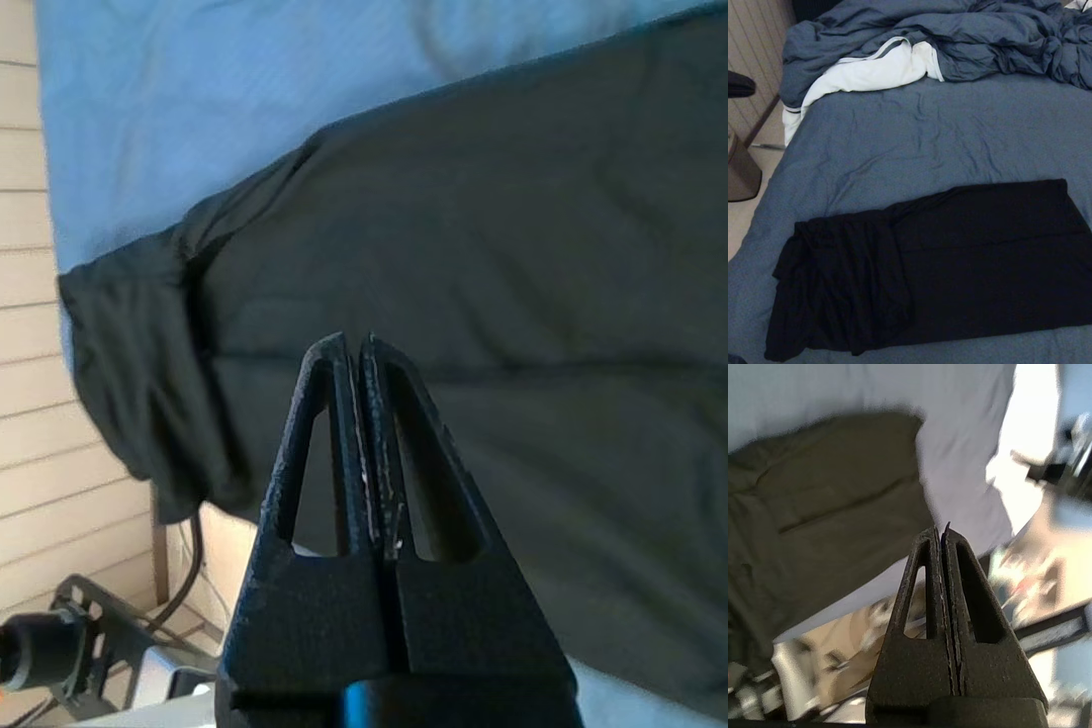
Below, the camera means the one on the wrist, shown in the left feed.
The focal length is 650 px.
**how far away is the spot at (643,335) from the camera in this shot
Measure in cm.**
The spot at (643,335) sits about 31.0 cm away.

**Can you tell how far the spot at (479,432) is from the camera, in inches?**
Estimated at 14.4 in.

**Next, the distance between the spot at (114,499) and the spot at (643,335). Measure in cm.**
approx 154.4 cm

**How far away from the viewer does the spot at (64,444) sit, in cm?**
Approximately 146.0 cm.

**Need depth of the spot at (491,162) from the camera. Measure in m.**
About 0.339 m.

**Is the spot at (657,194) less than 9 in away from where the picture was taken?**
No

